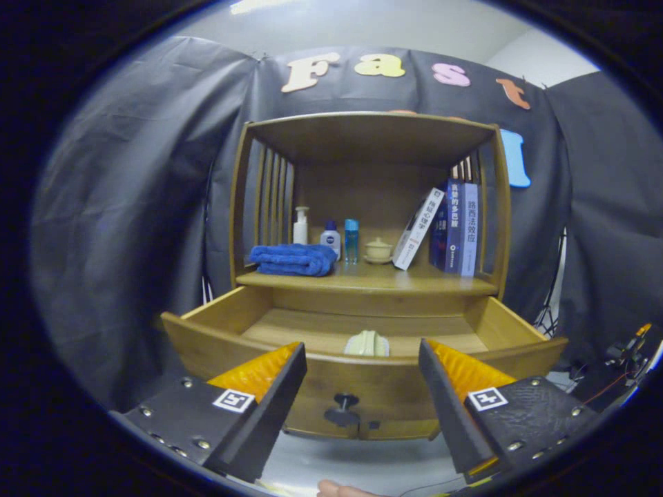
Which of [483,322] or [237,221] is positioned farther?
[237,221]

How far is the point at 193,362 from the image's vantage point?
212 millimetres

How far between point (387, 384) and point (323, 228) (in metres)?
0.643

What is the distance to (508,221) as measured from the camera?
0.326m

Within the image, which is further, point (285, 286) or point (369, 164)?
point (369, 164)

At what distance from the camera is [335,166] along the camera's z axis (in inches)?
29.16

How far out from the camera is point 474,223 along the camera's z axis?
1.514 ft

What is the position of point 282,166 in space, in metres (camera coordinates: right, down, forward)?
(-0.162, -0.293, 0.660)

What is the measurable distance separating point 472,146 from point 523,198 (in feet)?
1.628

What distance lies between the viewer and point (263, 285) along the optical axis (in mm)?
429

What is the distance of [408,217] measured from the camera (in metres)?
0.707

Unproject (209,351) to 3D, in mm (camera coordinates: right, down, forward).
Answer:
(-140, 125, 199)

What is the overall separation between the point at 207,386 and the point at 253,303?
427mm

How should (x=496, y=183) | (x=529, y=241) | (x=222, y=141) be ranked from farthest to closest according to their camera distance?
(x=222, y=141)
(x=529, y=241)
(x=496, y=183)

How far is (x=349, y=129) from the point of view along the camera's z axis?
443 mm

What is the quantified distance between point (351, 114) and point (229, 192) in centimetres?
60.9

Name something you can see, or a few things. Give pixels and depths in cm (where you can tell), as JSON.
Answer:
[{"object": "folded blue towel", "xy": [293, 259], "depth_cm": 47.1}, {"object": "person", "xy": [338, 489]}, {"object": "countertop", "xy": [369, 279], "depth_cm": 46.3}, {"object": "drawer", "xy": [361, 346]}]

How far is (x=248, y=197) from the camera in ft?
2.658
